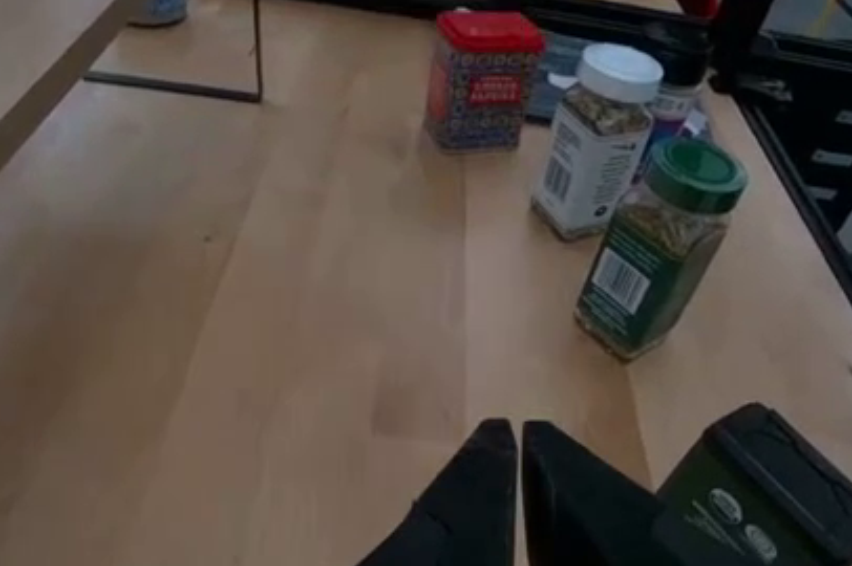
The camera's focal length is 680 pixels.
Pushing the white-capped jar at 601,122 leftward: does that bring it nearer the image centre? -> yes
If you guide a person facing the camera toward the green-lidded jar at 674,212 by clock directions, with 12 straight ahead, is it closer to 3 o'clock or 9 o'clock? -> 9 o'clock
After a quarter turn clockwise of the image, which of the white-capped jar at 601,122 or the green-lidded jar at 674,212 lies closer to the left edge? -> the green-lidded jar
